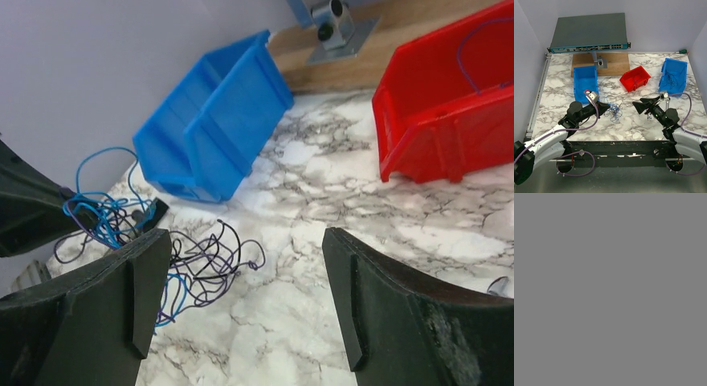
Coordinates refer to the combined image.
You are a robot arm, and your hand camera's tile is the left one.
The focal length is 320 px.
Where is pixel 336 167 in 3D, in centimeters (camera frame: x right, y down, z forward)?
(8.8, -3.2, 35.9)

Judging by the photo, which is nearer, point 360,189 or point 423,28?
point 360,189

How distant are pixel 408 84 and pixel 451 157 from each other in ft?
0.362

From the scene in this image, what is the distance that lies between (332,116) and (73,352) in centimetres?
40.2

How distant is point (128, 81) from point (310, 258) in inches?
25.81

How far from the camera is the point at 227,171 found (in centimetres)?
41.6

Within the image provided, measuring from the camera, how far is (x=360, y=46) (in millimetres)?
463

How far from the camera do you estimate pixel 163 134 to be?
0.488 meters

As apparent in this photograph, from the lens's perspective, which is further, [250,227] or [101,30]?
[101,30]

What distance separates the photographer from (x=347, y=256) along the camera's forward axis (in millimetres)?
111

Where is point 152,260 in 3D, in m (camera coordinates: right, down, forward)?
(-0.042, 0.025, 0.123)

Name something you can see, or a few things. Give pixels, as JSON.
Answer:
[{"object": "cables", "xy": [201, 257]}]

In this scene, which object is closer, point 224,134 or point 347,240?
point 347,240

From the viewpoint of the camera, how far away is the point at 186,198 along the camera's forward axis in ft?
1.514

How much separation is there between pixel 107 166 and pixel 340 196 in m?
0.612

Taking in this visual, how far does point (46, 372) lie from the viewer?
2.60 inches

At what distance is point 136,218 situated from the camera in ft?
1.659

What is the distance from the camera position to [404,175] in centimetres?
30.2
